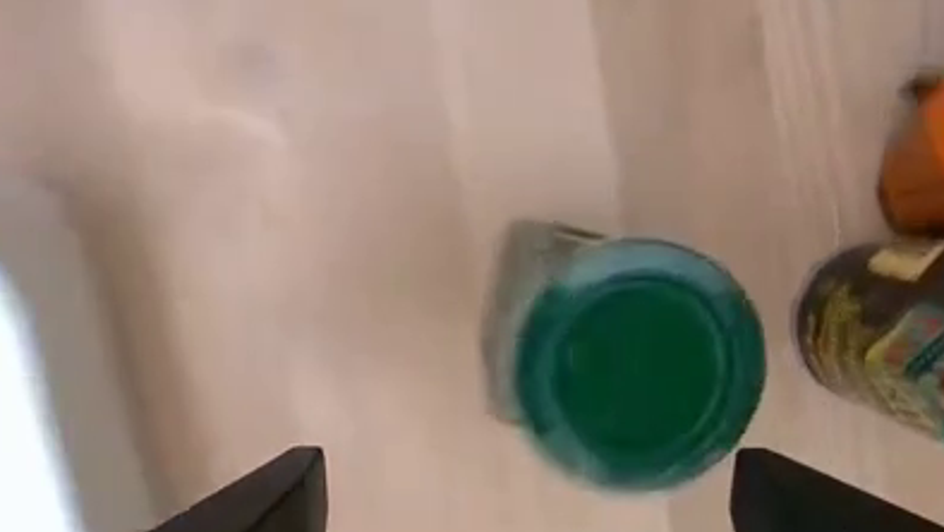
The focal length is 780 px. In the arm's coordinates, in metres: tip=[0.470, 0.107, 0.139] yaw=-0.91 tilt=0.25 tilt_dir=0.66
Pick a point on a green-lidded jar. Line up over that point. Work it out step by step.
Green-lidded jar: at (633, 365)
Where the gripper would land: (522, 450)
Gap right in the picture ≈ 0.018 m
Gap up in the picture ≈ 0.015 m
Picture right, in the arm's axes = (cos(yaw), sin(yaw)) = (cos(-0.91), sin(-0.91)) = (0.614, -0.790)
Picture up, in the arm's axes = (-sin(yaw), cos(yaw)) = (0.790, 0.614)
Move = gap right × picture right + gap up × picture up = 0.018 × (0.614, -0.790) + 0.015 × (0.790, 0.614) = (0.023, -0.005) m
Goal = tip + move = (0.470, 0.107) + (0.023, -0.005) = (0.493, 0.102) m
Length of the move = √(0.023² + (-0.005)²) = 0.024 m
Already lined up (within 0.02 m)? 0.024 ≥ 0.02, so no
